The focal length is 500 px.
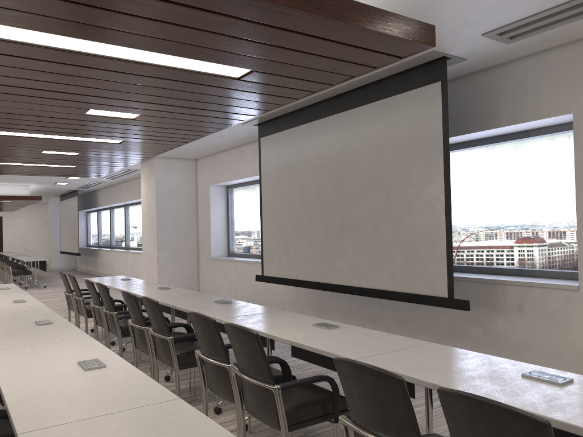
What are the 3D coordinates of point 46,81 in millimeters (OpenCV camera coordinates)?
(-1630, -914, 3366)

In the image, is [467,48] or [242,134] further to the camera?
[242,134]

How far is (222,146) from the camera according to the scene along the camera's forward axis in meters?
8.91

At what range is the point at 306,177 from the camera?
619 centimetres

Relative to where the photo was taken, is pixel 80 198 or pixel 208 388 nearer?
pixel 208 388

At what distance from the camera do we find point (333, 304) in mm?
6777

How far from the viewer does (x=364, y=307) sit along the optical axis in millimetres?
6273

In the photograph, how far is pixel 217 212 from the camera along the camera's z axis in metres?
9.99

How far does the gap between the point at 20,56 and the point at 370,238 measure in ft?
11.6

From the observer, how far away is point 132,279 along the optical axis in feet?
23.4

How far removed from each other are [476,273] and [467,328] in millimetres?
652

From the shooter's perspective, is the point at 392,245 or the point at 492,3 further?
the point at 392,245

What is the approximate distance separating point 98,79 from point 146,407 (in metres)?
2.29

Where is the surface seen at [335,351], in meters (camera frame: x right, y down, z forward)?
(0.24, 0.71, 2.71)

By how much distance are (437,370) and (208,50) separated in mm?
2077

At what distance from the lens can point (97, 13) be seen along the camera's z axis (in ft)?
7.67

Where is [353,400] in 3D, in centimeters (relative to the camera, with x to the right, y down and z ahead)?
(25, 73, 202)

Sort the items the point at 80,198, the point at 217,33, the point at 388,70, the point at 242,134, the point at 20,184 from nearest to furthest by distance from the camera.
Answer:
the point at 217,33, the point at 388,70, the point at 242,134, the point at 20,184, the point at 80,198

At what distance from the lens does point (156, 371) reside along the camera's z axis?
4237mm

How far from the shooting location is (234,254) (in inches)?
389

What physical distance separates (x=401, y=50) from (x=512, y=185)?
8.99 feet

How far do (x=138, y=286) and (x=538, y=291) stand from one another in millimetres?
4428

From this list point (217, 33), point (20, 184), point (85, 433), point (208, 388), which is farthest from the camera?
point (20, 184)
